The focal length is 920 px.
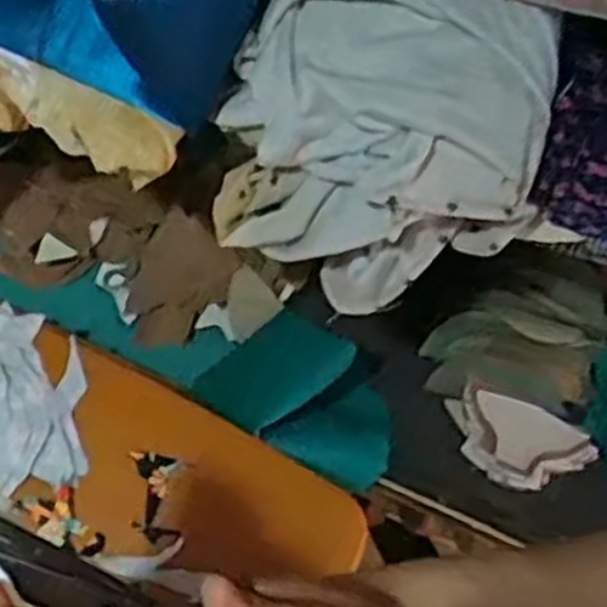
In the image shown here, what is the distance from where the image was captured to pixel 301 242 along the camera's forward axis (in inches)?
23.20

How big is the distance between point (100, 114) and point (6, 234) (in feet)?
0.902

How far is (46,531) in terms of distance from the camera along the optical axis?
1.964ft

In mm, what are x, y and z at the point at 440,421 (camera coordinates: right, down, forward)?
(110, 96, 773)

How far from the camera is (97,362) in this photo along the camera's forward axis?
0.668 meters

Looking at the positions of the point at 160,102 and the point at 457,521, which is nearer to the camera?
the point at 160,102

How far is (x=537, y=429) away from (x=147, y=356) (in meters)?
0.321

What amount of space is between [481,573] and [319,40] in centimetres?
31.0

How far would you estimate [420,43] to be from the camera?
0.525 m

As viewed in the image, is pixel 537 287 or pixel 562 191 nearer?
pixel 562 191

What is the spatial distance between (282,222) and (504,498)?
0.312 m

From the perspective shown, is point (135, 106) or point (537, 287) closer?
point (135, 106)

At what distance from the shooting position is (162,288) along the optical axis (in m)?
0.798

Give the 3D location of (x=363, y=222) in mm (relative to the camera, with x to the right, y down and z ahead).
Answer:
(35, -48, 553)

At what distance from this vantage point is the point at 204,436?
2.120 ft

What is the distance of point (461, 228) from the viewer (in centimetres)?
56.8

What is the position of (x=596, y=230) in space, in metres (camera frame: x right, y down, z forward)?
(0.167, -0.043, 0.553)

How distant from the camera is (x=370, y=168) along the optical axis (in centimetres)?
52.8

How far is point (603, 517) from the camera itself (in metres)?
0.744

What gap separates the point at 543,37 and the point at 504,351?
0.294 m

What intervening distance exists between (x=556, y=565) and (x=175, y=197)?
54.4 cm
